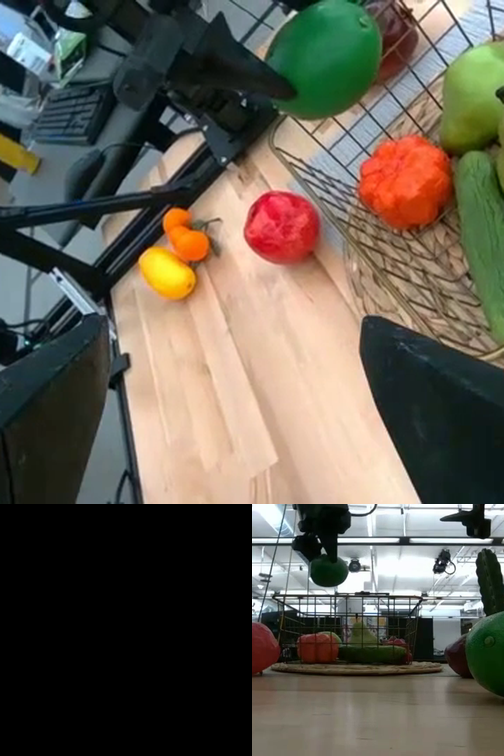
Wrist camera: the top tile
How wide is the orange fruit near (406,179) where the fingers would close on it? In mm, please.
approximately 79 mm
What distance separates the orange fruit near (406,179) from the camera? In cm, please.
approximately 37.7 cm
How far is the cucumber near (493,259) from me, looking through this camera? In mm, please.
approximately 320 mm
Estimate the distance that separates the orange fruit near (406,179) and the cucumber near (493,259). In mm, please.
approximately 95 mm
